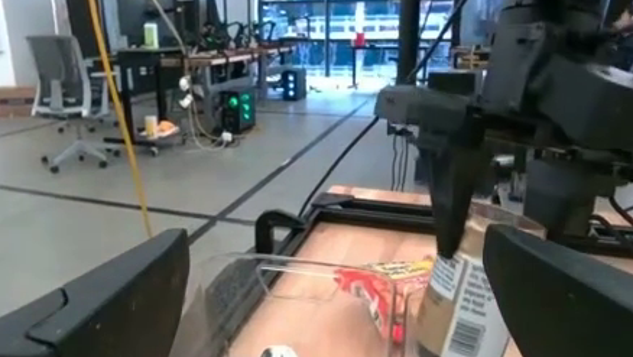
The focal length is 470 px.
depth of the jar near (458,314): 29.8cm
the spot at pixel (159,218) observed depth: 287.6cm
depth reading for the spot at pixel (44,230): 269.6cm
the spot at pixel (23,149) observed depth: 426.7cm
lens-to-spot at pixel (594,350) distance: 7.7cm
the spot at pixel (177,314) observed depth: 9.8cm
